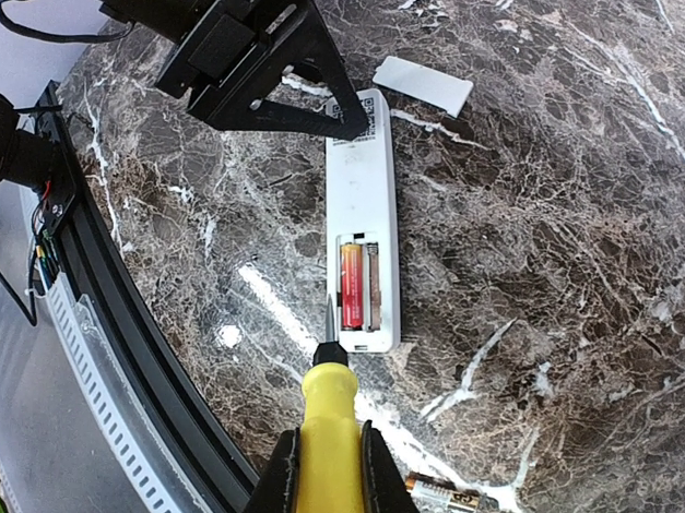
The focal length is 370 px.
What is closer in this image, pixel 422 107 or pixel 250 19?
pixel 250 19

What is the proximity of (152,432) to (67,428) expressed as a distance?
5.62 inches

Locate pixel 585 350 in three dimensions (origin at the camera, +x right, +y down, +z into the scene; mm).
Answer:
(128, 49, 164)

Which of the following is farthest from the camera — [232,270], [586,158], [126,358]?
[126,358]

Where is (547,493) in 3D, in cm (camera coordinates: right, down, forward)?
(11.4, 13.0, 15.6)

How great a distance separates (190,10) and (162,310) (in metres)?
0.210

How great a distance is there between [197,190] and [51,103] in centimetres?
39.6

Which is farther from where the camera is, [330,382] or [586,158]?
[586,158]

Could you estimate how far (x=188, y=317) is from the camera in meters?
0.248

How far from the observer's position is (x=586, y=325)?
0.546ft

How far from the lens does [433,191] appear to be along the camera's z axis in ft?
0.674

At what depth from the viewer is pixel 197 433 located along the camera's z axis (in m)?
0.232

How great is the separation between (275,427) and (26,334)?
0.353 meters

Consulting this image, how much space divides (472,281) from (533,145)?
0.283ft

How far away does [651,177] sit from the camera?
16.2cm

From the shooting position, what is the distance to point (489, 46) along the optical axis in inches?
8.11

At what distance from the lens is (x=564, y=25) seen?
7.48 inches

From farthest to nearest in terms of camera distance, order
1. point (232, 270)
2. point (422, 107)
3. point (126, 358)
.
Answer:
1. point (126, 358)
2. point (232, 270)
3. point (422, 107)

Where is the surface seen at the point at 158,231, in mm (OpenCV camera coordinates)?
(-145, -20, 272)

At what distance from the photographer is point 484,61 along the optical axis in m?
0.206

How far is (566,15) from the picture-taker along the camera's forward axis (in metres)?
0.190

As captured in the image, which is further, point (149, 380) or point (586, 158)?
point (149, 380)
